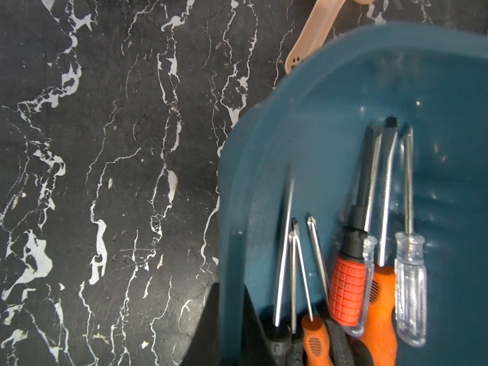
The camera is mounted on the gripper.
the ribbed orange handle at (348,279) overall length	0.04 m
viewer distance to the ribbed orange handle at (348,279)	0.14 m
